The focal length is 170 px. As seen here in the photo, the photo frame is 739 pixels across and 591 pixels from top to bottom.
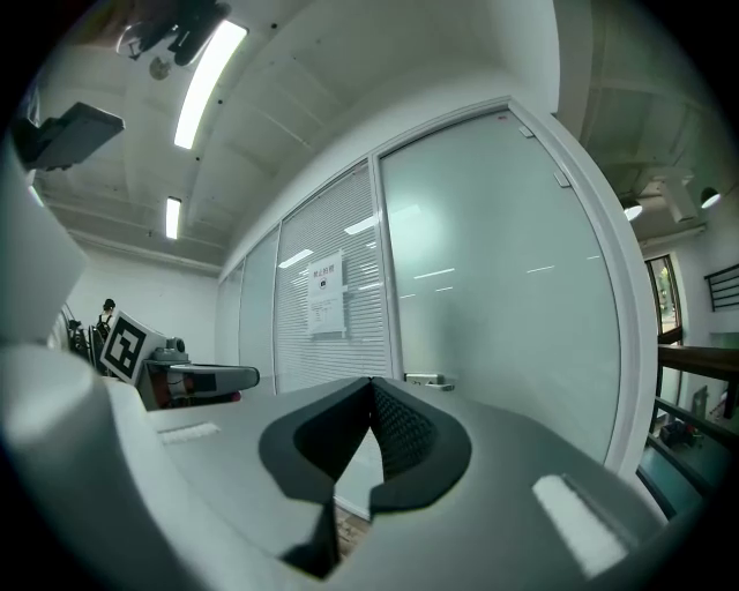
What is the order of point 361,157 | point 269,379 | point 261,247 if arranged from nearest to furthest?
point 361,157
point 269,379
point 261,247

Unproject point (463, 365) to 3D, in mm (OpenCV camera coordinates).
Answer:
(349, 276, 587)

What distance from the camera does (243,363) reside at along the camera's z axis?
70.03 inches

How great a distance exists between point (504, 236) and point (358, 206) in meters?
0.78

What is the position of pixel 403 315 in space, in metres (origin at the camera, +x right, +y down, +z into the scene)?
(0.142, 0.103, 0.756)

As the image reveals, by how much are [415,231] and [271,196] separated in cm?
213.8

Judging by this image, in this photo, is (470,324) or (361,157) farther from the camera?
(361,157)

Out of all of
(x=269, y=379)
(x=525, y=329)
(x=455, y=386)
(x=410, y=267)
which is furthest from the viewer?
(x=269, y=379)

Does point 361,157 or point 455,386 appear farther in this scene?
point 361,157

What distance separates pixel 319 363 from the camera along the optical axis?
97.9 centimetres

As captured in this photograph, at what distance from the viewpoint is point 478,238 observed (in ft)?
2.00

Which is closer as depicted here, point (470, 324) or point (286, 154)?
point (470, 324)

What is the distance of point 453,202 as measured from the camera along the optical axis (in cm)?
68.5

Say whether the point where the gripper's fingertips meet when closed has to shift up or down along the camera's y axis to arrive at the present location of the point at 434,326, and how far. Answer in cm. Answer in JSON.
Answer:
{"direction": "down", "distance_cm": 8.3}

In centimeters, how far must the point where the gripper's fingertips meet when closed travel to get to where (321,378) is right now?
100.3

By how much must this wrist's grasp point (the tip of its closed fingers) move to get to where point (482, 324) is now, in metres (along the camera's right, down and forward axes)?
(0.413, 0.067, 0.465)

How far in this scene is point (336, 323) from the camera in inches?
36.66

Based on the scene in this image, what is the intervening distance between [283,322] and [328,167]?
4.277 feet

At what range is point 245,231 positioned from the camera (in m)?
2.49

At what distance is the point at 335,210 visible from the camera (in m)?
1.09

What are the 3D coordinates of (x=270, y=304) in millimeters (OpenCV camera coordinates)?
(-909, 107, 1448)

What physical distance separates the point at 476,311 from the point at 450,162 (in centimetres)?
72.7

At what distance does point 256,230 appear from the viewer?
6.751 feet

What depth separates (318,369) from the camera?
980mm

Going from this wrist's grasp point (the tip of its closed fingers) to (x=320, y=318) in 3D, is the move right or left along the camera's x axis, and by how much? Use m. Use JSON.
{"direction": "left", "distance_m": 0.297}

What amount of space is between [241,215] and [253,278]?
2121 millimetres

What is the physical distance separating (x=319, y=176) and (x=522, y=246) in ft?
4.96
